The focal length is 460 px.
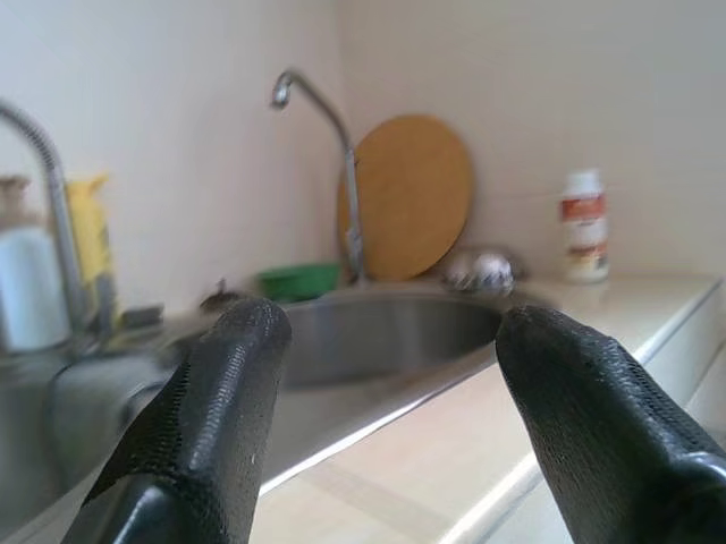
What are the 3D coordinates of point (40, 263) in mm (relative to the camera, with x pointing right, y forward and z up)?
(-362, 511, 9)

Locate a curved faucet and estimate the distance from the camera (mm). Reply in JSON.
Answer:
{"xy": [352, 187], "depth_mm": 820}

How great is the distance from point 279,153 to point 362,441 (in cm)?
66.9

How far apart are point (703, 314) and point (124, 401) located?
54.4 cm

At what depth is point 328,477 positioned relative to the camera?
0.652ft

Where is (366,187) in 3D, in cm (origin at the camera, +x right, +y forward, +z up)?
(0.0, 82.6, 14.9)

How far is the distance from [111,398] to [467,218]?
21.83 inches

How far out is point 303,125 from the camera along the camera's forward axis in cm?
84.0

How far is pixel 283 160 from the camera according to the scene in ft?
2.674

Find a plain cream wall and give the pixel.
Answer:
(566, 81)

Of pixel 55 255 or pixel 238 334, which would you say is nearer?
pixel 238 334

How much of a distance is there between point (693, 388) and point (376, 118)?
63.9 centimetres

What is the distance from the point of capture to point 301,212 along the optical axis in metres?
0.838

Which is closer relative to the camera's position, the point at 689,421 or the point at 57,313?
the point at 689,421

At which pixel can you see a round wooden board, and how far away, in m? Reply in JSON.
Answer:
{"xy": [407, 198], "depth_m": 0.786}

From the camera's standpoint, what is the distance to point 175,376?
0.068 metres

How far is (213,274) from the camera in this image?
0.728m

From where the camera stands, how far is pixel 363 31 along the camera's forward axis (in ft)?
2.769

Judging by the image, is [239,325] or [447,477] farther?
[447,477]

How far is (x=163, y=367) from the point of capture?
41.7cm
